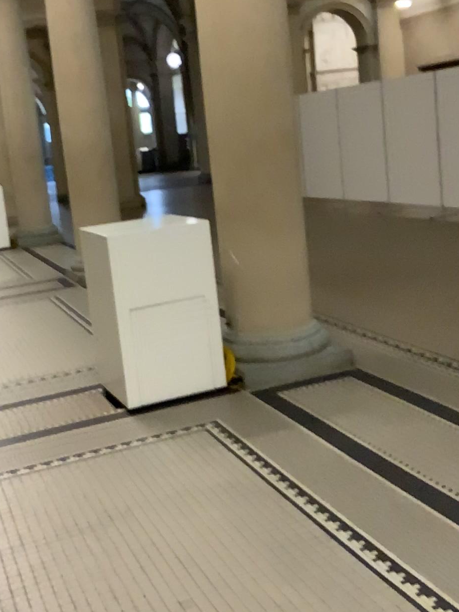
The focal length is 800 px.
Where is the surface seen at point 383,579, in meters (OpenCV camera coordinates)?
(0.49, 0.87, 2.67)

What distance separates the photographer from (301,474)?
3.47m

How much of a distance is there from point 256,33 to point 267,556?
284 centimetres

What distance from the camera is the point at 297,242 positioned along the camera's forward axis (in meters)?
4.82

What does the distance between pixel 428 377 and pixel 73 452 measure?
196 cm

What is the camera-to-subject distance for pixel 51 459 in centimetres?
389

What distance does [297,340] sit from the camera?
4.85 m

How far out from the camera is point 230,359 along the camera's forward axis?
477 centimetres

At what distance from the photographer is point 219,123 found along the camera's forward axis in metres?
4.54

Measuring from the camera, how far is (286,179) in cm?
470

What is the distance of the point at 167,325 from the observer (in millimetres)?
4448

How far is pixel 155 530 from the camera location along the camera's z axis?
10.2 feet

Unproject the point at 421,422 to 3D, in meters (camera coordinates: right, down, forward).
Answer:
(0.91, 0.55, 3.95)

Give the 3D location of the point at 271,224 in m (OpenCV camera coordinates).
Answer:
(0.25, -0.48, 4.68)
